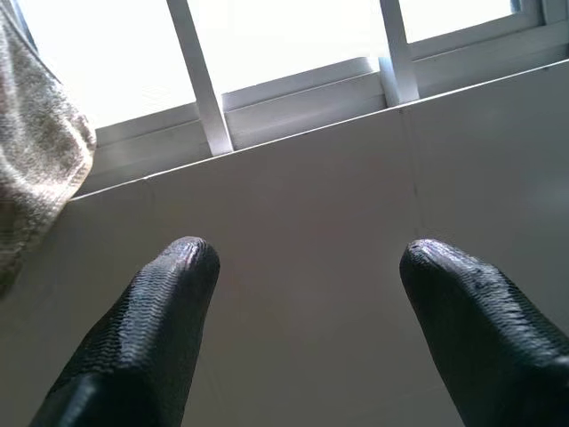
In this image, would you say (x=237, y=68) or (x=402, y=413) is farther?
(x=237, y=68)

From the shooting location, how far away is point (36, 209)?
0.238m

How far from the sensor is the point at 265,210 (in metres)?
0.275

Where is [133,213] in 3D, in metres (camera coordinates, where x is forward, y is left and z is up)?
(0.268, 0.114, 0.000)

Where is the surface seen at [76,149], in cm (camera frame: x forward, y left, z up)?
(29.1, 17.0, 5.1)

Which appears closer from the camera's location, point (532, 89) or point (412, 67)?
point (532, 89)

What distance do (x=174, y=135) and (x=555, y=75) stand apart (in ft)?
1.043

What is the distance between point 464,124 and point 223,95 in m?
0.212

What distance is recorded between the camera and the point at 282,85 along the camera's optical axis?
0.346m

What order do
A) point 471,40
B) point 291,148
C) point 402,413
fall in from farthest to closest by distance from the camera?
point 471,40, point 402,413, point 291,148

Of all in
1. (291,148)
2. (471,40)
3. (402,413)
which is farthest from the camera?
(471,40)

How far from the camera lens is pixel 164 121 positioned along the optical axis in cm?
34.3

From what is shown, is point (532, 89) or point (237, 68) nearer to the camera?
point (532, 89)

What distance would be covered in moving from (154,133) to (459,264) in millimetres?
319

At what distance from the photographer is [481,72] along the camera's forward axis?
0.351 metres

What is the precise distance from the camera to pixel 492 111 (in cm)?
27.3

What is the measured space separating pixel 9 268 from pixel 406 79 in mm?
332

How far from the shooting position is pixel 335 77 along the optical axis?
34.9cm

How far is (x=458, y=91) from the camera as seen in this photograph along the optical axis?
0.883 feet

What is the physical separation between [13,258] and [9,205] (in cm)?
3.5

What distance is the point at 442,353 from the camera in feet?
0.264

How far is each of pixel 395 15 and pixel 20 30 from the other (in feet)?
1.025

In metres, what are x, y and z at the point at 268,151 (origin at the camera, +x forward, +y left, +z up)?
(0.267, 0.014, 0.045)
